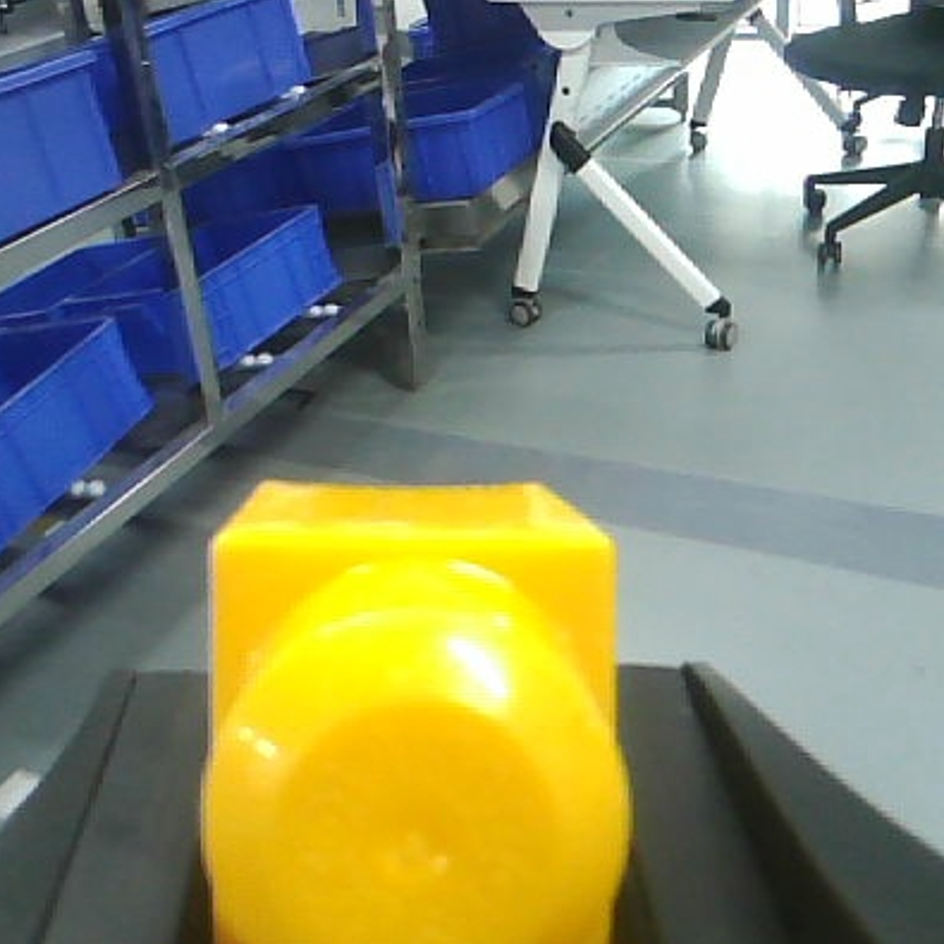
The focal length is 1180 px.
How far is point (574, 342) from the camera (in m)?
2.56
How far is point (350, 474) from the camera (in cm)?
217.6
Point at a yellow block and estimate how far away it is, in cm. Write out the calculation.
Location: (417, 825)
Endpoints: (209, 767), (622, 767)
Size in the image = 622 - 209 = 413 px
True size ≈ 2.7 cm
Depth = focal length · true size / size in the image = 1180 · 2.7 / 413 = 7.7 cm
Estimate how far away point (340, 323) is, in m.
2.13
